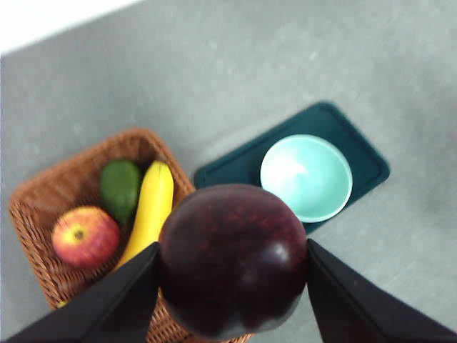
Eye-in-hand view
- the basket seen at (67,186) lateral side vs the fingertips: Left.
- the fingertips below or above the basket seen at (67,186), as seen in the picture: Below.
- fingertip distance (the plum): 19 mm.
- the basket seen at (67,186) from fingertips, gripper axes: 213 mm left, 92 mm down, 278 mm forward.
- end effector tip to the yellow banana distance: 285 mm.
